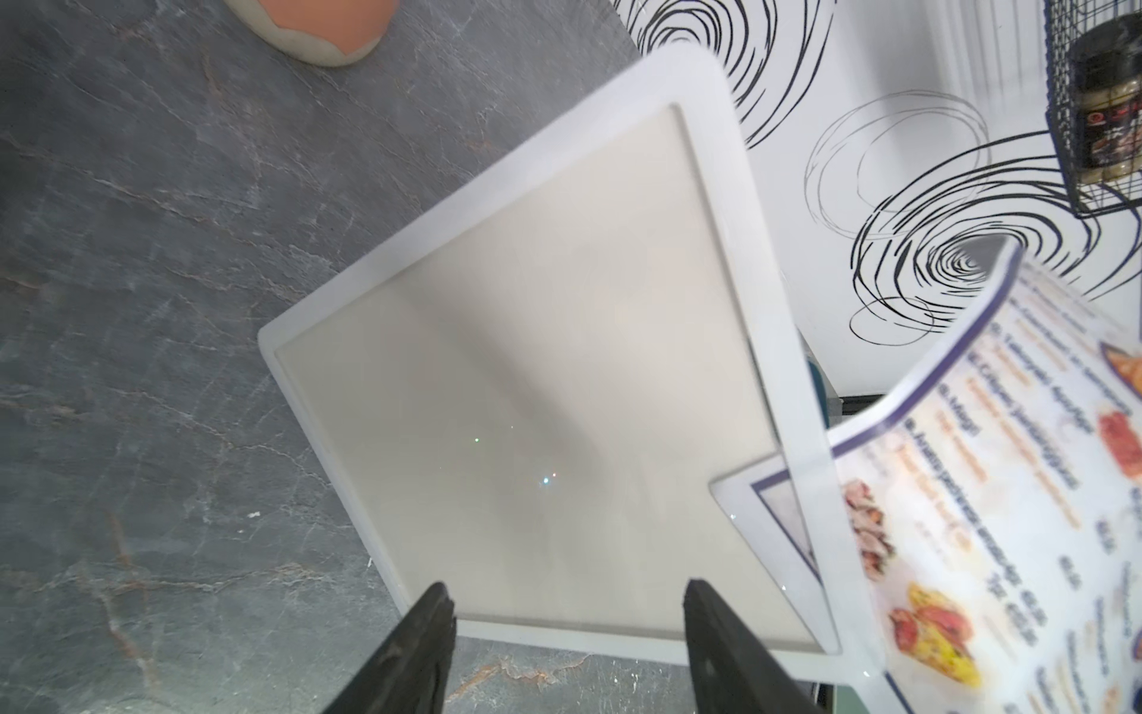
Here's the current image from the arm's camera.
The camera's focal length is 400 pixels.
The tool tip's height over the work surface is 0.167 metres.
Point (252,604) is 0.000 metres above the work surface.
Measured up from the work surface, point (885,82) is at 0.193 metres.
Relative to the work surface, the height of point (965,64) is 0.257 metres.
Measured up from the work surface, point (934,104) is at 0.227 metres.
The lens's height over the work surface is 0.244 metres.
